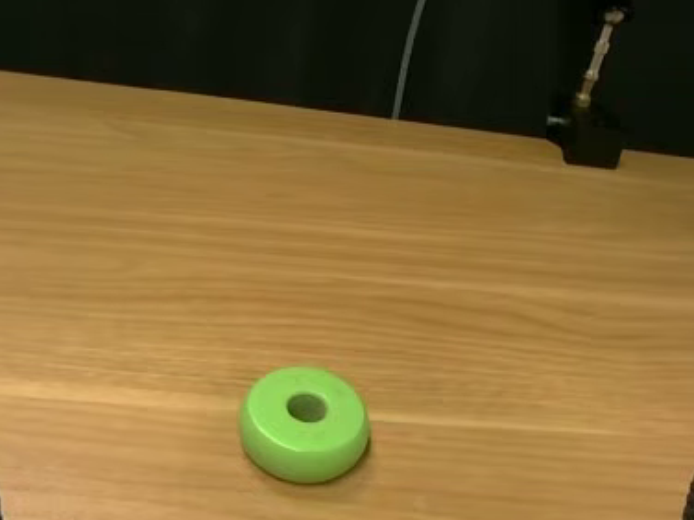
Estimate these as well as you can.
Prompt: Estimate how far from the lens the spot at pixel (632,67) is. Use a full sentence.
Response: The distance from the camera to the spot at pixel (632,67) is 69.4 cm.

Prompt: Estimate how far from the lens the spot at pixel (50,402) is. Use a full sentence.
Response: The distance from the camera to the spot at pixel (50,402) is 29.5 cm.

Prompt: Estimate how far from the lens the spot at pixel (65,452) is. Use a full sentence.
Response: The distance from the camera to the spot at pixel (65,452) is 27.6 cm.

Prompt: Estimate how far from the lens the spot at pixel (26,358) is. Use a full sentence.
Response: The distance from the camera to the spot at pixel (26,358) is 31.4 cm.

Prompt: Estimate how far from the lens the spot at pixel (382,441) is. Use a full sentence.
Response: The distance from the camera to the spot at pixel (382,441) is 30.8 cm.

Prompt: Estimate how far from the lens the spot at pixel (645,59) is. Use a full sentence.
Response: The distance from the camera to the spot at pixel (645,59) is 69.2 cm.

